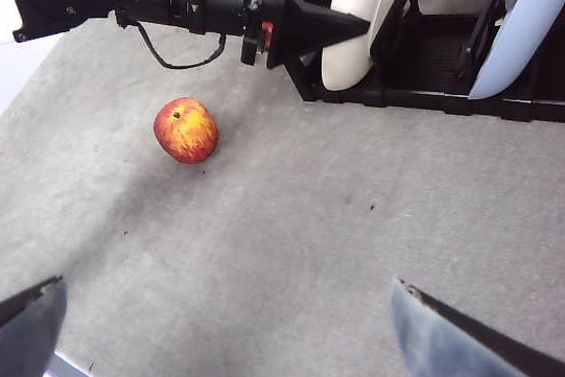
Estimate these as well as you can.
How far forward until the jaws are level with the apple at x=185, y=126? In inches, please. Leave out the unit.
16.1
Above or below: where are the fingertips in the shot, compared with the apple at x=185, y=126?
below
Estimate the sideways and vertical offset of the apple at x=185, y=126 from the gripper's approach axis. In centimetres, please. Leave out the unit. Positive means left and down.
[6.0, 4.5]
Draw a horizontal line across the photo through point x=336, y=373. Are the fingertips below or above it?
above
